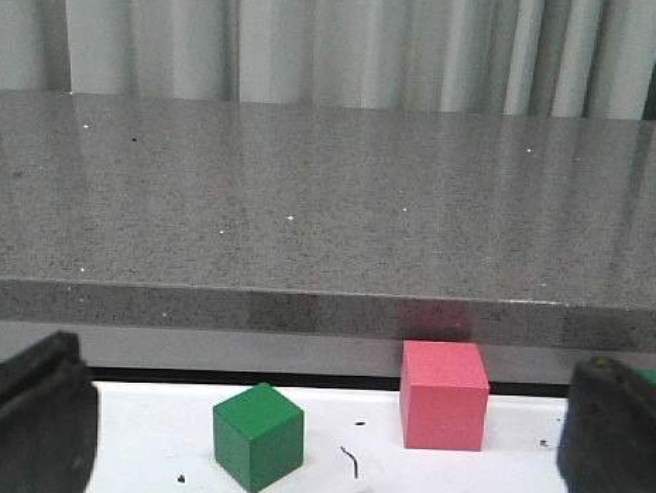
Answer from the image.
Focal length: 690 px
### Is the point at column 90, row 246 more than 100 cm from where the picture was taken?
no

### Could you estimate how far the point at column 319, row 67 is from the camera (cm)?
The estimated depth of the point at column 319, row 67 from the camera is 111.2 cm.

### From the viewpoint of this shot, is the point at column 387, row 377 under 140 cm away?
yes

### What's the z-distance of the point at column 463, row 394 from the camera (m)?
The distance from the camera to the point at column 463, row 394 is 0.512 m.

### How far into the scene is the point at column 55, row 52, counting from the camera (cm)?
Measured from the camera, the point at column 55, row 52 is 112.8 cm away.

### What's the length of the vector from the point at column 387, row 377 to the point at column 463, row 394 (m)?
In the real scene, the point at column 387, row 377 and the point at column 463, row 394 are separated by 0.102 m, point to point.

